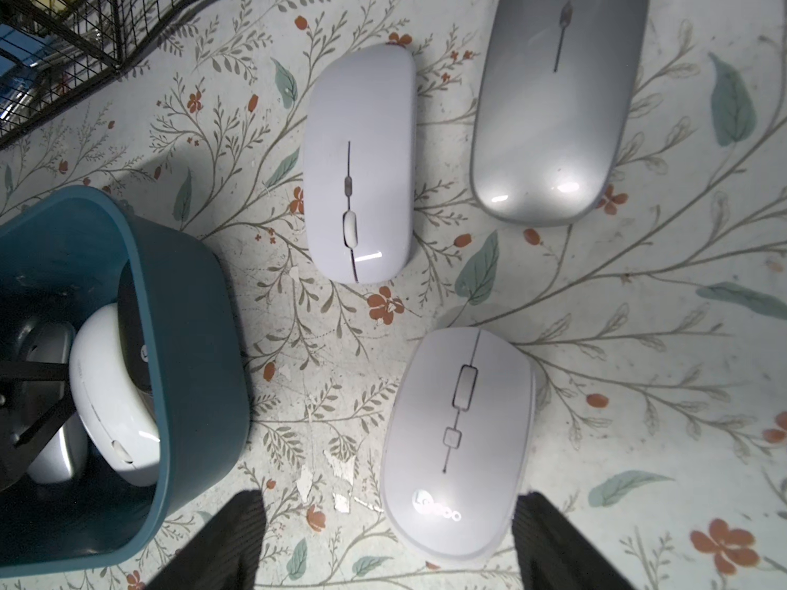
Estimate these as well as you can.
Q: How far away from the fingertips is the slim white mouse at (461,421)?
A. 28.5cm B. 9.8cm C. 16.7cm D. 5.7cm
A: D. 5.7cm
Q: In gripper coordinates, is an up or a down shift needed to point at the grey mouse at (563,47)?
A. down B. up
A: B. up
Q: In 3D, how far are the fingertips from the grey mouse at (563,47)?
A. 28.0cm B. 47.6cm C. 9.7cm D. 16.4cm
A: D. 16.4cm
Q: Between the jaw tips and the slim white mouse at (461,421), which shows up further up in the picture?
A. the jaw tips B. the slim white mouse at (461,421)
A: B. the slim white mouse at (461,421)
